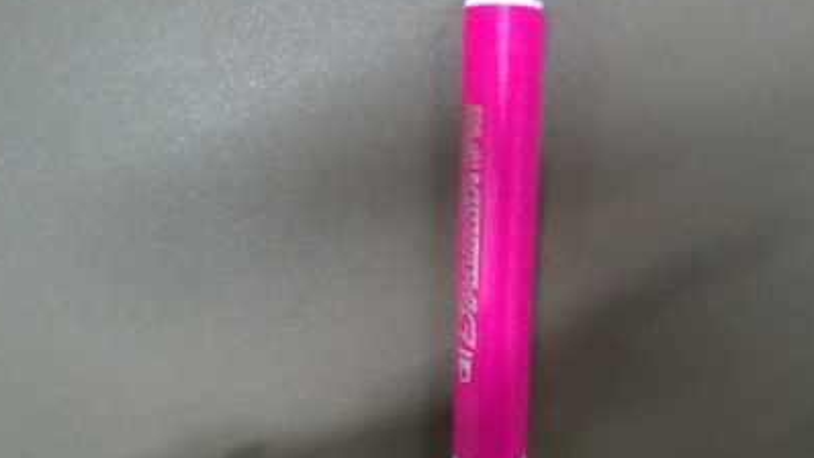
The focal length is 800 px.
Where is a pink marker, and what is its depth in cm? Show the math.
Position in the image: (502, 17)
Opposite edges: (457, 300), (532, 302)
Size in the image = sqrt((532 - 457)**2 + (302 - 300)**2) = 75 px
Physical size ~ 1.5 cm
Depth = focal length * physical size / size in the image = 800 * 1.5 / 75 = 16.0 cm
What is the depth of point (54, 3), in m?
0.154
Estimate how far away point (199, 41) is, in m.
0.157
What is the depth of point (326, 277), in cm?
16.5
